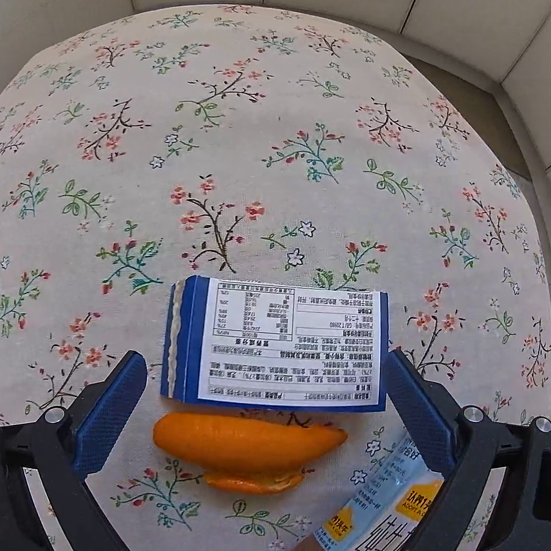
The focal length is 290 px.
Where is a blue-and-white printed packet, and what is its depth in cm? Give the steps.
Position in the image: (280, 343)
Opposite edges: (274, 408), (283, 285)
Apparent size = √((283 - 274)² + (408 - 285)²) = 123 px
Real size ≈ 5.4 cm
Depth = focal length × real size / apparent size = 290 × 5.4 / 123 = 12.7 cm
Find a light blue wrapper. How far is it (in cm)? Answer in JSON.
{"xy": [381, 504], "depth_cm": 9.1}
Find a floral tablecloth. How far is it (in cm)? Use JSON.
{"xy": [219, 154], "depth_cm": 16.7}
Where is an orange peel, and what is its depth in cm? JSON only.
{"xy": [243, 445], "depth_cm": 10.5}
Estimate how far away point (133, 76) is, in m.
0.178
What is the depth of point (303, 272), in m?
0.150
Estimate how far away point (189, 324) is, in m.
0.123
